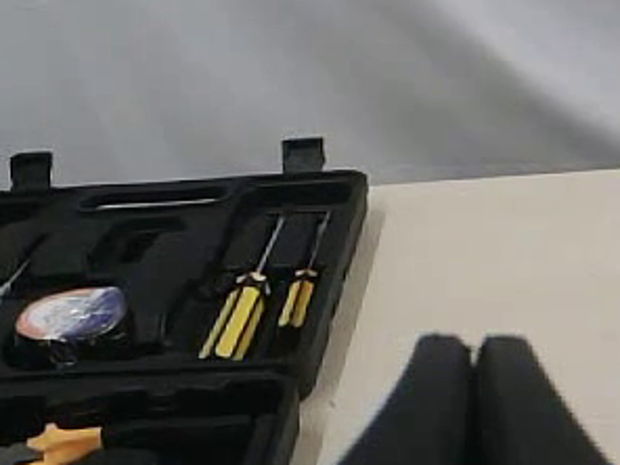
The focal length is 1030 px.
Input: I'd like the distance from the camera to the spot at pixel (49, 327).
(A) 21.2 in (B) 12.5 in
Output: A
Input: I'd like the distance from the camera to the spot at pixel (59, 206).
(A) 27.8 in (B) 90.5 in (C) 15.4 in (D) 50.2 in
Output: A
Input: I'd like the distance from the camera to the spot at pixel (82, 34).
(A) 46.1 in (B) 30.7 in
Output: A
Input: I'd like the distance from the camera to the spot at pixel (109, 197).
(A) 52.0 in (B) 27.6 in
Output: B
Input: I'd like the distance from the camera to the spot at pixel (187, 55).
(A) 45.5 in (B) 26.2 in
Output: A
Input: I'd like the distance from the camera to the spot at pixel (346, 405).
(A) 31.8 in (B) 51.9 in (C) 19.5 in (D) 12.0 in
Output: C
